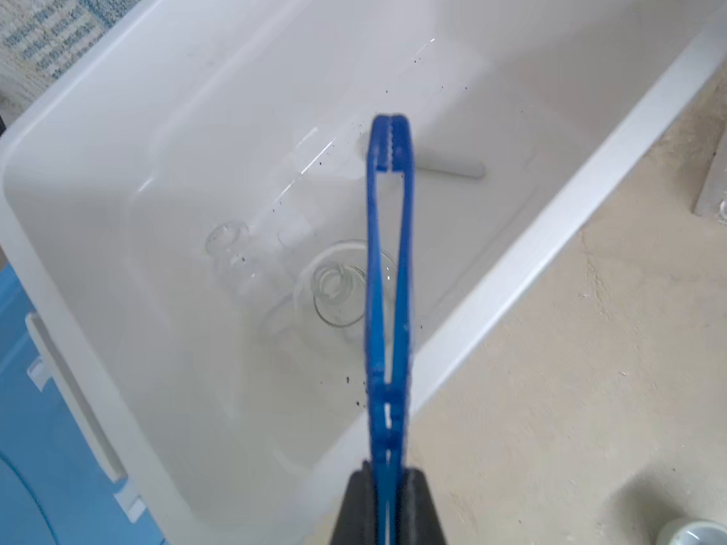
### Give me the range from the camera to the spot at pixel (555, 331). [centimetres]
29.9

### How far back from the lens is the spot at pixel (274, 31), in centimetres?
27.6

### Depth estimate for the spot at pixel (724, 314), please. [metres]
0.273

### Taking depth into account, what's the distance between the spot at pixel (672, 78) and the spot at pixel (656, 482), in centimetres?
23.3

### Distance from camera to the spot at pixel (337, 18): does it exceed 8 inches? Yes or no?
yes

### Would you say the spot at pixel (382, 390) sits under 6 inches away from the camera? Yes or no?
yes

